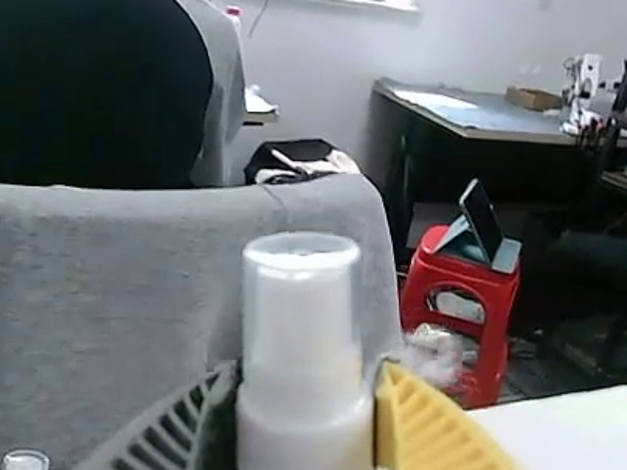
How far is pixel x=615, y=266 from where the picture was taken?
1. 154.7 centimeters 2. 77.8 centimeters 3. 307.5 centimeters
1
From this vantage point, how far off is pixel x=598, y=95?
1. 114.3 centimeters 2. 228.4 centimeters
2
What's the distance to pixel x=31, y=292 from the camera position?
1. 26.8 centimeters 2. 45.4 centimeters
2
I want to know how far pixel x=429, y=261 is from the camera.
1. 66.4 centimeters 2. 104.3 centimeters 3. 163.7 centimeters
3
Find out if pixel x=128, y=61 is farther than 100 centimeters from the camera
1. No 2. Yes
1
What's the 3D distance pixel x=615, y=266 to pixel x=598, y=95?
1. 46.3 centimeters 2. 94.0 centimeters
2
